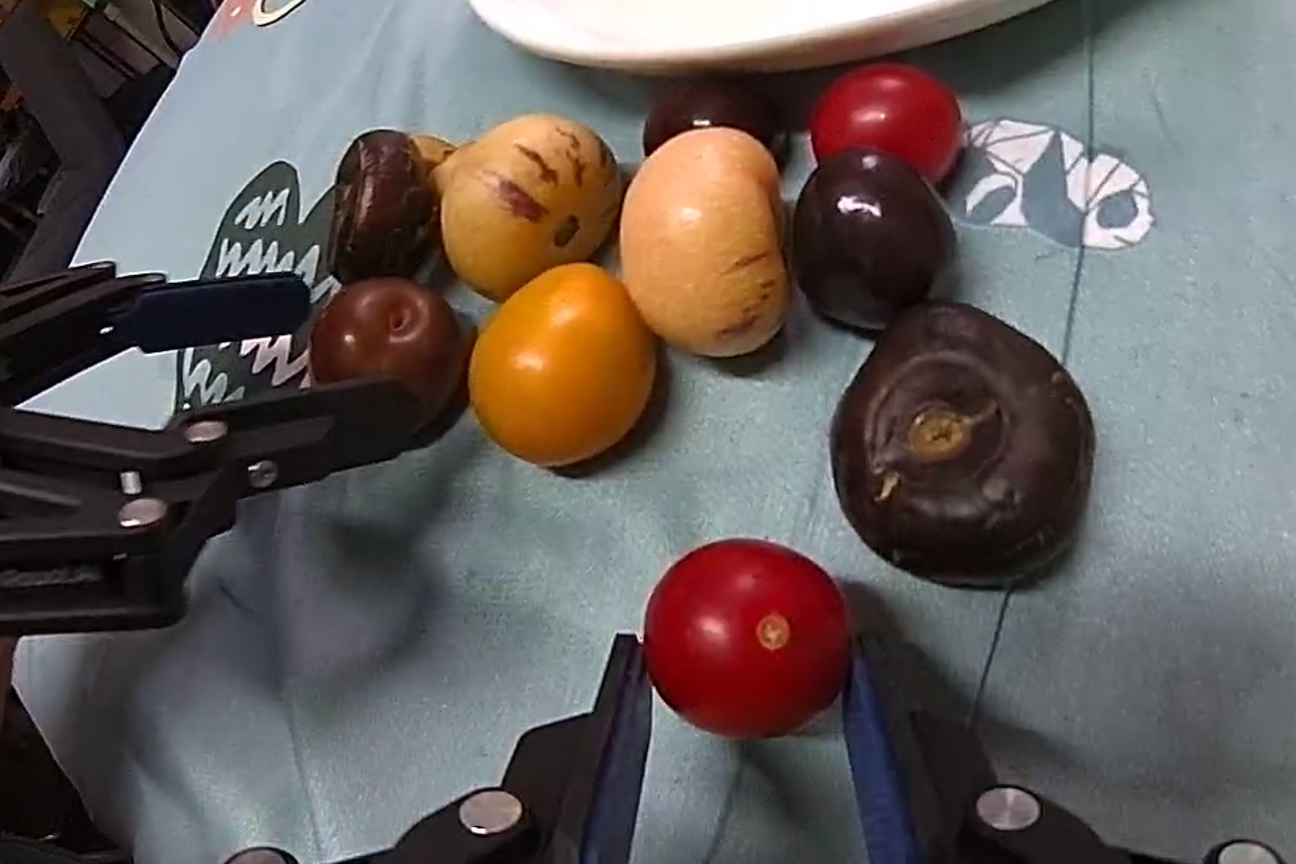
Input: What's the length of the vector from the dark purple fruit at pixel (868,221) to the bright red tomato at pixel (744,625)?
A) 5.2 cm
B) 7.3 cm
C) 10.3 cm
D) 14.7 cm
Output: B
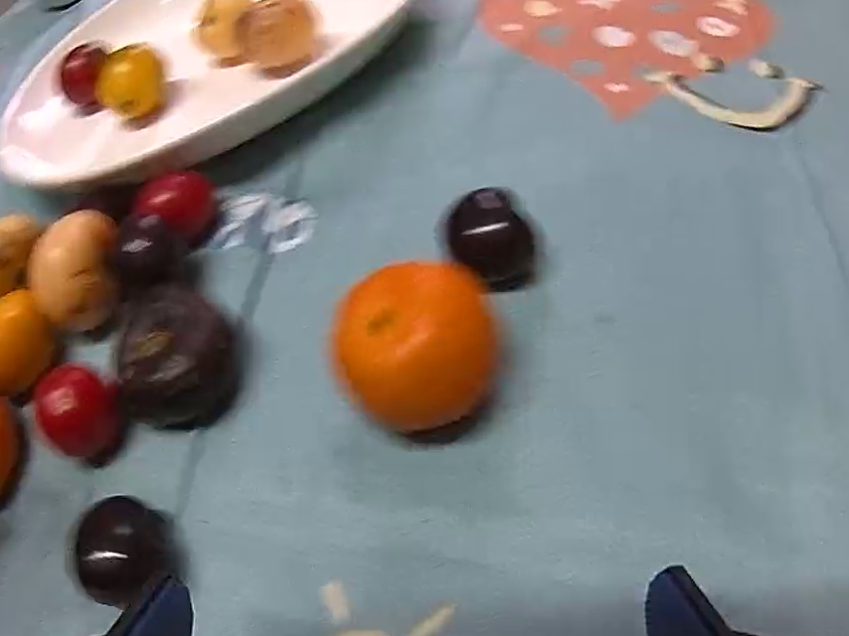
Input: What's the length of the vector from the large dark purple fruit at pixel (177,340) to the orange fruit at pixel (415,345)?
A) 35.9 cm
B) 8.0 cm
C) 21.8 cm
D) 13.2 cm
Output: B
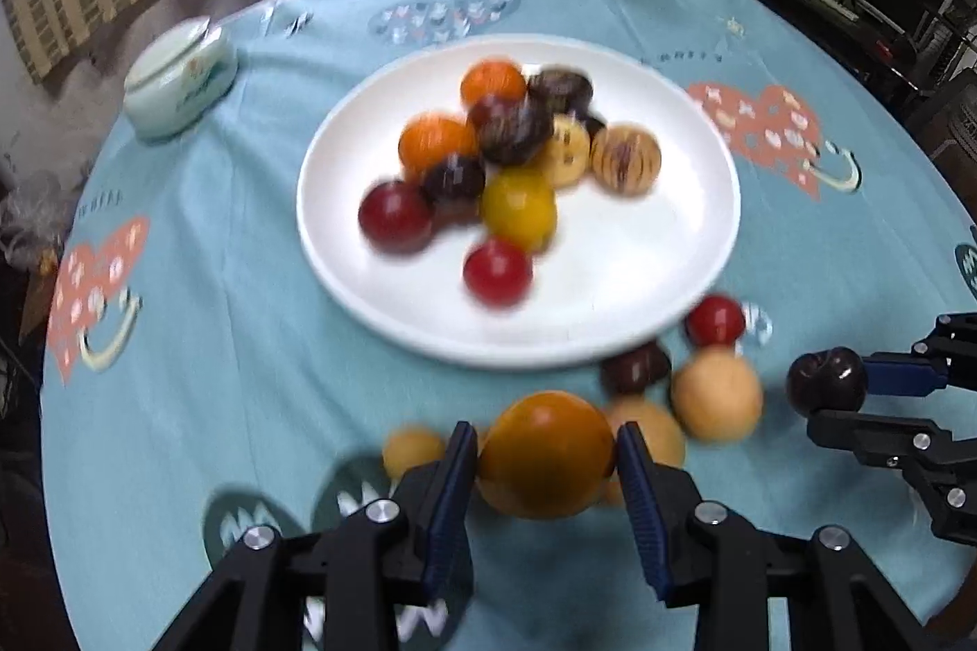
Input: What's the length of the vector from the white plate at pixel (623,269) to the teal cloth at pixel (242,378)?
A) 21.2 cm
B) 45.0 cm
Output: A
